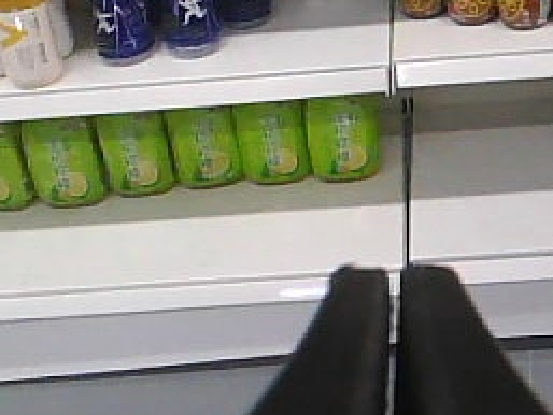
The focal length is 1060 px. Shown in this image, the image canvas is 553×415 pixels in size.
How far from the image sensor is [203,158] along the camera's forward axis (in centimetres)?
151.7

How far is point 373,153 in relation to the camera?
1.500m

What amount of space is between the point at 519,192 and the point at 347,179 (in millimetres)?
245

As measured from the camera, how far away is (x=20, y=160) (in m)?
1.542

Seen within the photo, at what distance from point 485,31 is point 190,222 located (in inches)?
19.26

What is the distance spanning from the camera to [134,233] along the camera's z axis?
149.3 centimetres

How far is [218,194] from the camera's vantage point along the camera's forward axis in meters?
1.539

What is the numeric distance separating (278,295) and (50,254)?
0.324 meters

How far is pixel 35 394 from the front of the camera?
58.28 inches

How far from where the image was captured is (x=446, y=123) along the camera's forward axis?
1592mm

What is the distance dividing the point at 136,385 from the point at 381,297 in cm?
138.2

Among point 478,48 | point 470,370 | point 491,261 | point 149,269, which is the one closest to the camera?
point 470,370

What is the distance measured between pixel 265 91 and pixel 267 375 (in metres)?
0.392

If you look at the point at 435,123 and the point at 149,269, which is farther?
the point at 435,123

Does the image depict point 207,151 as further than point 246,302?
Yes

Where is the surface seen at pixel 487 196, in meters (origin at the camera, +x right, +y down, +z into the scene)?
(0.284, -0.013, 1.430)

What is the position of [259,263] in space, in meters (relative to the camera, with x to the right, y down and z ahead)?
(-0.022, 0.071, 1.397)

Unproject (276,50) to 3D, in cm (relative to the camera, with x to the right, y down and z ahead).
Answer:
(-0.2, -19.5, 132.4)

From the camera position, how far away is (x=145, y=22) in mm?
1336

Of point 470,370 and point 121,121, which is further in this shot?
point 121,121

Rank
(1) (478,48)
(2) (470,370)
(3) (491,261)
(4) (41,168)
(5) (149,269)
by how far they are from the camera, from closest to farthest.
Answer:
(2) (470,370)
(1) (478,48)
(3) (491,261)
(5) (149,269)
(4) (41,168)

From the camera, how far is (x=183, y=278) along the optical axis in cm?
139.6

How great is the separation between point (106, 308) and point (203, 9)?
1.309ft
